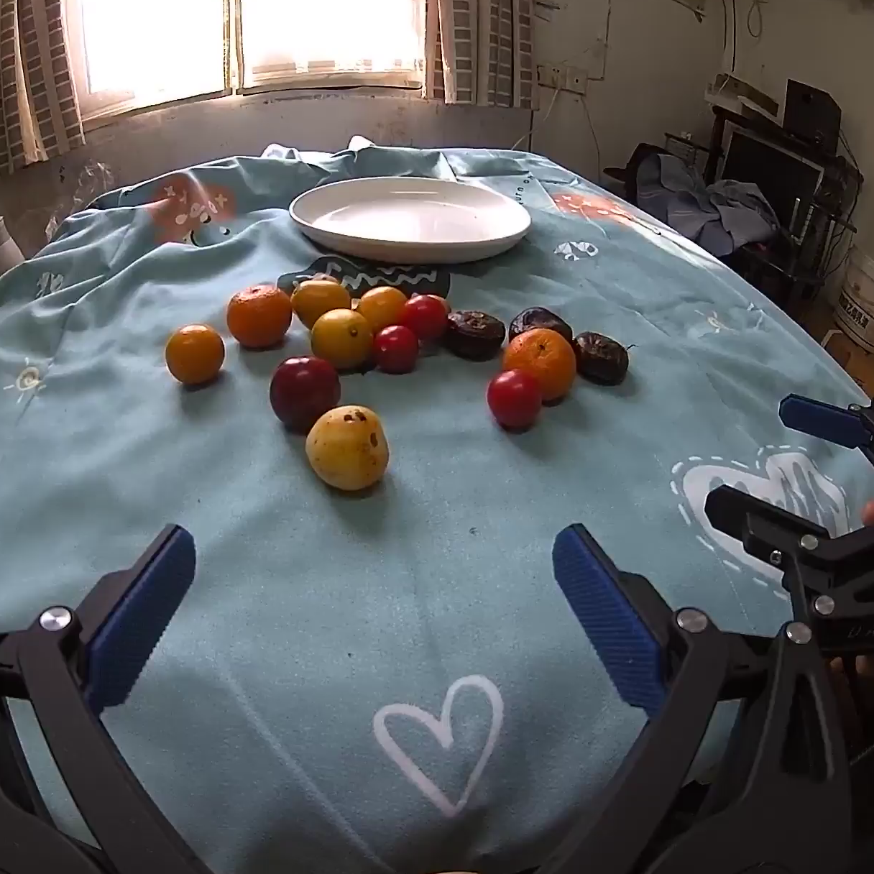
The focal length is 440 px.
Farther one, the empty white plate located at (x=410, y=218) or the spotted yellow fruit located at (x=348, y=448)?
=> empty white plate
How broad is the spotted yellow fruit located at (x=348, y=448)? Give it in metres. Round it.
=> 0.04
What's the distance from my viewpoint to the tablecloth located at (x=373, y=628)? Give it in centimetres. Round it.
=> 15
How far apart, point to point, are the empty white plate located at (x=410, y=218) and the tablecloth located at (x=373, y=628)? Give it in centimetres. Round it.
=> 44
